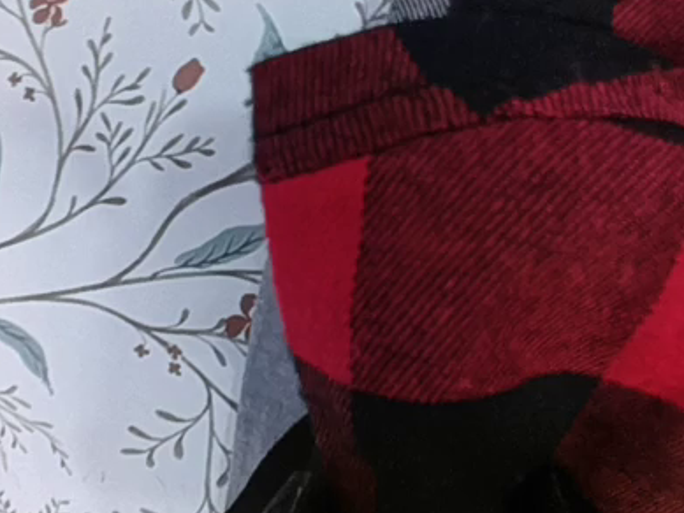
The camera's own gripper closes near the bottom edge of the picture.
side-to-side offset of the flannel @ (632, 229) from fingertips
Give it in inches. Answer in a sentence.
To be in line with the flannel @ (632, 229), the fingertips should slide 0.9 in to the right.
